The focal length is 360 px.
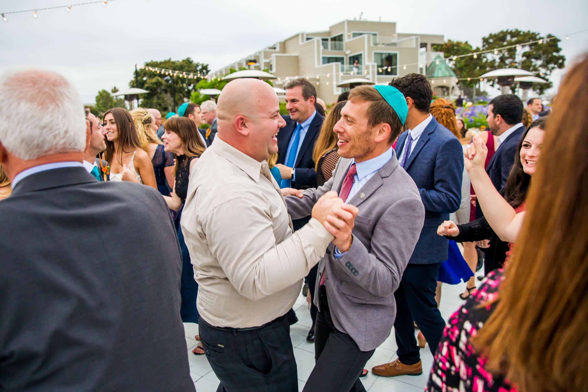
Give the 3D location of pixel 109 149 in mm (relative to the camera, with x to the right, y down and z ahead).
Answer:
(-1902, -477, 3699)

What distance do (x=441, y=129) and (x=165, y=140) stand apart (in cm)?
244

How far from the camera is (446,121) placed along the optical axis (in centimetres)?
374

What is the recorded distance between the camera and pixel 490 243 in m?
2.09

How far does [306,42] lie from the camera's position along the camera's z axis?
37312mm

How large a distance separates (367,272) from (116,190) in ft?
3.18

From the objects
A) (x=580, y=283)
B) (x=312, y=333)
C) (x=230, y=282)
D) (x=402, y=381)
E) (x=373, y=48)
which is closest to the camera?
(x=580, y=283)

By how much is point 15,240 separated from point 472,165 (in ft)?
5.79

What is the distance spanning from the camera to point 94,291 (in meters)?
0.93

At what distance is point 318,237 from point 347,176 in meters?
0.72

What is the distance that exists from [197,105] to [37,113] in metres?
6.32

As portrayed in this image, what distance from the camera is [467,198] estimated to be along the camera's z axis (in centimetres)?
363

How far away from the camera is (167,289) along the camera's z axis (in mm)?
1154

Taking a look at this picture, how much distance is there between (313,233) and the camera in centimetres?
131

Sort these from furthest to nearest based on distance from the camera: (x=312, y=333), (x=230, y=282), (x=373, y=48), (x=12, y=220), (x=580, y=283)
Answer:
(x=373, y=48) → (x=312, y=333) → (x=230, y=282) → (x=12, y=220) → (x=580, y=283)

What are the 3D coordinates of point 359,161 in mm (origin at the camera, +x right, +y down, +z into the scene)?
(342, -181, 1859)

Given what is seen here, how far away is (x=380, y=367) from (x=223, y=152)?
7.12ft

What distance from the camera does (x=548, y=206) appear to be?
0.59 m

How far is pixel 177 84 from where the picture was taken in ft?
100

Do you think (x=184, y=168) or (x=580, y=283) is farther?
(x=184, y=168)

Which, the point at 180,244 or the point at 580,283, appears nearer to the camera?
the point at 580,283

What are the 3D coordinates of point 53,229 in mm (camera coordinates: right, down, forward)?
(-591, 83, 879)
